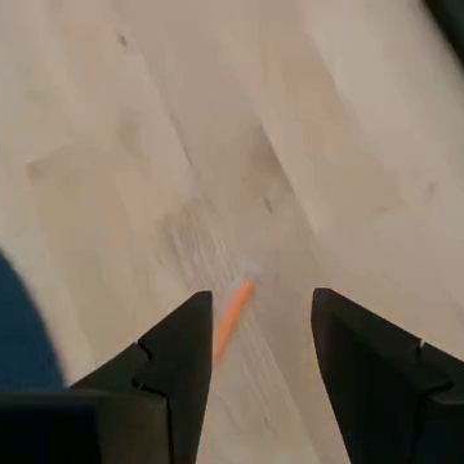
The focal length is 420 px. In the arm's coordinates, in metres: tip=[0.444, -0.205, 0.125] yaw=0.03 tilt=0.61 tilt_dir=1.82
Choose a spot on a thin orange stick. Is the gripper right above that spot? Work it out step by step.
Thin orange stick: pixel (246, 289)
Where the gripper would land: (274, 319)
Gap right in the picture ≈ -0.015 m
Gap up in the picture ≈ 0.015 m
Picture right, in the arm's axes = (cos(yaw), sin(yaw)) = (cos(0.03), sin(0.03)) = (1.000, 0.030)
Picture up, in the arm's axes = (-sin(yaw), cos(yaw)) = (-0.030, 1.000)
Move = gap right · picture right + gap up · picture up = -0.015 · (1.000, 0.030) + 0.015 · (-0.030, 1.000) = (-0.015, 0.015) m
Goal = tip + move = (0.444, -0.205) + (-0.015, 0.015) = (0.429, -0.190) m
Distance to move = √((-0.015)² + 0.015²) = 0.021 m
Lined up (within 0.02 m)? 0.021 ≥ 0.02, so no
